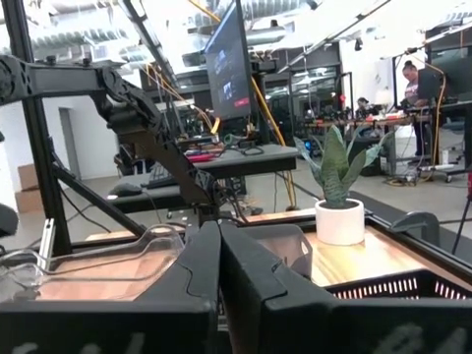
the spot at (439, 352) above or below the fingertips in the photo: Below.
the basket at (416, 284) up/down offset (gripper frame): Down 22 cm.
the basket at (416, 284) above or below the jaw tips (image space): Below.
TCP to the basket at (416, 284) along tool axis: 25 cm.
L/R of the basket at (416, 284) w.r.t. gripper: Right.
